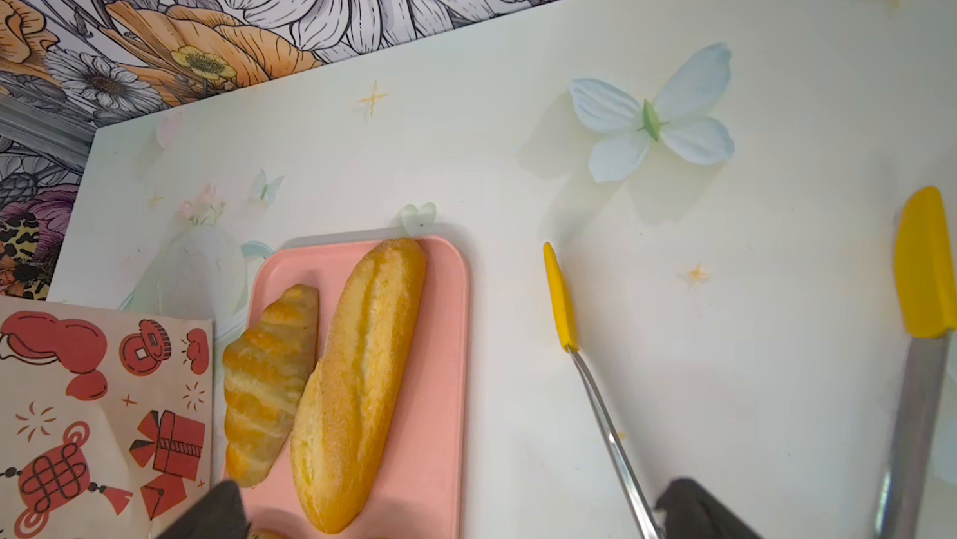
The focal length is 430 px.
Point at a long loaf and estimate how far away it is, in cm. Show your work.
Pixel: (343, 417)
Opposite edges: (313, 372), (397, 393)
Size in the image = sqrt((397 - 313)**2 + (393 - 372)**2) = 87 px
Physical size ~ 6.3 cm
Distance from the camera = focal length * physical size / size in the image = 430 * 6.3 / 87 = 31.1 cm
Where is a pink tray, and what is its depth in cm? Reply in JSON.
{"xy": [411, 511], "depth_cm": 30.0}
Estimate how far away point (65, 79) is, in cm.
55.6
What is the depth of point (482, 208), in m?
0.342
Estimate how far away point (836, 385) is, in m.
0.223
